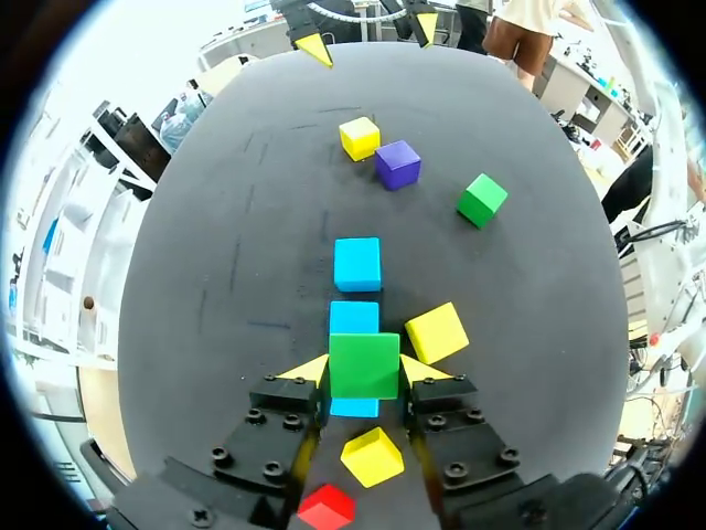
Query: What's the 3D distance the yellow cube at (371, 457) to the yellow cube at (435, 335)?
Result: 9.1cm
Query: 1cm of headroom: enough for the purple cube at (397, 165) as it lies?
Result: no
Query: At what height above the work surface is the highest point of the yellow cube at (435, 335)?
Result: 3.0cm
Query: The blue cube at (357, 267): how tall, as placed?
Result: 3.0cm
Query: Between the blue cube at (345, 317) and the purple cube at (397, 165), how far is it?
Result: 12.8cm
